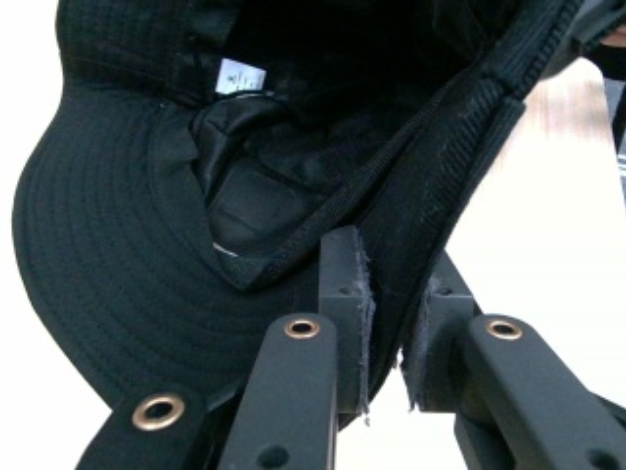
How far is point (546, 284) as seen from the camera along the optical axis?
0.670 feet

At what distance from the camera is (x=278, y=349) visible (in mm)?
68

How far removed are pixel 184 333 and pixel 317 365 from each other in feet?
0.391

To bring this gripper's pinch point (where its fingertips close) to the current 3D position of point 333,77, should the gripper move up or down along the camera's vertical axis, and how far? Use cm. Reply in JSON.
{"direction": "up", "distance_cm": 9.9}

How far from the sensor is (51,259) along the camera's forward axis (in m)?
0.191

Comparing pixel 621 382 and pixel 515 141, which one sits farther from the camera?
pixel 515 141

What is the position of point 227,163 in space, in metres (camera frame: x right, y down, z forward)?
(-0.045, -0.038, 0.230)

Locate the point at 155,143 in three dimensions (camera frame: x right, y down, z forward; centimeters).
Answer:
(-8.5, -5.0, 23.5)

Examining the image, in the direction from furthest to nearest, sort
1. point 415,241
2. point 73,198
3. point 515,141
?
point 515,141 > point 73,198 > point 415,241

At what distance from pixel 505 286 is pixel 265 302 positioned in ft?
0.386

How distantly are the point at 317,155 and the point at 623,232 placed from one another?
175 millimetres

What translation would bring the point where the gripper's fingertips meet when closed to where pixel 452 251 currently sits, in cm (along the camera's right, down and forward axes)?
(5.6, 0.2, 10.5)

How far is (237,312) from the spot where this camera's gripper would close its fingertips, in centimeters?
8.5

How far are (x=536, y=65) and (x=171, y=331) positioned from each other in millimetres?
154

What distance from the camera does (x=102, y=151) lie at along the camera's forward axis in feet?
0.753

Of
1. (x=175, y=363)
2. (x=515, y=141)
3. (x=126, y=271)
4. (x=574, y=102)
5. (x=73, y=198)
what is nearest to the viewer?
(x=175, y=363)

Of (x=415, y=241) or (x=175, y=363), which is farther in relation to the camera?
(x=175, y=363)

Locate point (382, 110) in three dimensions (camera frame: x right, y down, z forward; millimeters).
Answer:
(40, -72, 243)

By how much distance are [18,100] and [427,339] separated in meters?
0.320

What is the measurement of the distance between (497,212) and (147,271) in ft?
0.601

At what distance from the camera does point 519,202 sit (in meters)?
0.237

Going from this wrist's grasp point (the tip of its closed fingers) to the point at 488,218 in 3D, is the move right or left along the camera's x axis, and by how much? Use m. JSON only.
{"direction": "right", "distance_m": 0.080}

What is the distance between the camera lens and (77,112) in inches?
9.60

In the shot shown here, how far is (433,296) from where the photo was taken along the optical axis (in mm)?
75

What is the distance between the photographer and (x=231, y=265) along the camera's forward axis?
0.638 feet

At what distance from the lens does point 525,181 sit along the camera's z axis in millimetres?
247

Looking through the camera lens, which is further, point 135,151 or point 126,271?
point 135,151
